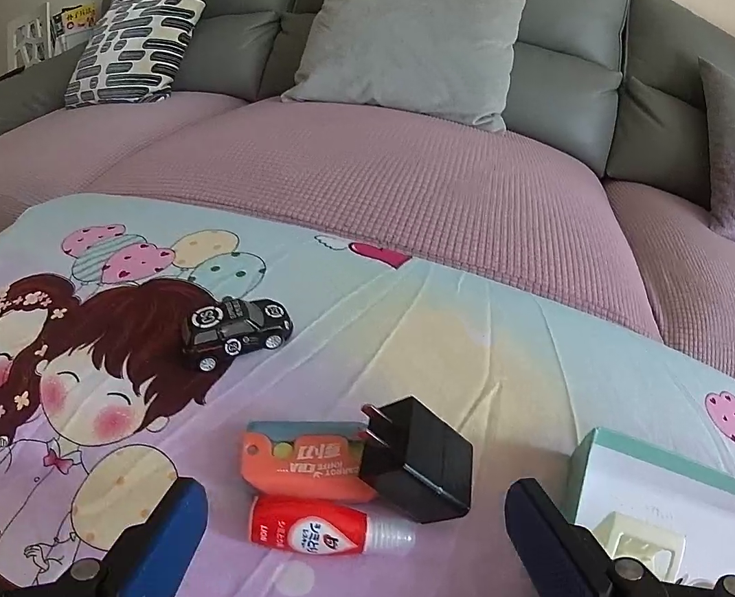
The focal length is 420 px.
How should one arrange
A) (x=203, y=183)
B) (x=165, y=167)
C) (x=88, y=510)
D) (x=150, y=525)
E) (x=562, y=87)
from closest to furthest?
(x=150, y=525) < (x=88, y=510) < (x=203, y=183) < (x=165, y=167) < (x=562, y=87)

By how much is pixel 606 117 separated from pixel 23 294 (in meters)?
0.992

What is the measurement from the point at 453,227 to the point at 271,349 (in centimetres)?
23.9

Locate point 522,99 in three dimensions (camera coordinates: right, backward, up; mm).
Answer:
(302, -731, 402)

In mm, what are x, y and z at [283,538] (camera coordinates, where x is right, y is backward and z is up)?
(-37, -159, -103)

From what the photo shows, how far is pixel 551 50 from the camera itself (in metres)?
0.735

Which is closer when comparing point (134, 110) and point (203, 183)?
point (203, 183)

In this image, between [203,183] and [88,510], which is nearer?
[88,510]

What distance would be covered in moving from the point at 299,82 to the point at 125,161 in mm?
357

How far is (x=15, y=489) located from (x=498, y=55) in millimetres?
873

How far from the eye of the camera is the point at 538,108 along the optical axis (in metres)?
0.734

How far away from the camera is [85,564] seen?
0.060 meters

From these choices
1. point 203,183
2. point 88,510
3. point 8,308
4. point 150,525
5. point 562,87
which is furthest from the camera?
point 562,87

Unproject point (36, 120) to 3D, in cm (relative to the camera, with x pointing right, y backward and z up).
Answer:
(-89.5, -83.2, 55.0)

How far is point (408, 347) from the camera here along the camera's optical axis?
269 millimetres

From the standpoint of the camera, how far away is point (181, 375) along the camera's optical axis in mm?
235

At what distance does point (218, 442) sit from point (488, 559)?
154mm

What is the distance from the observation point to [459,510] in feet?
0.565

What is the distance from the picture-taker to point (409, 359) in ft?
0.857

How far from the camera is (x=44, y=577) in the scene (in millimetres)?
130

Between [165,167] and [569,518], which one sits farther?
[165,167]

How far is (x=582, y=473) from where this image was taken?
0.179 metres

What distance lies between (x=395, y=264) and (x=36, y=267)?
1.073 feet
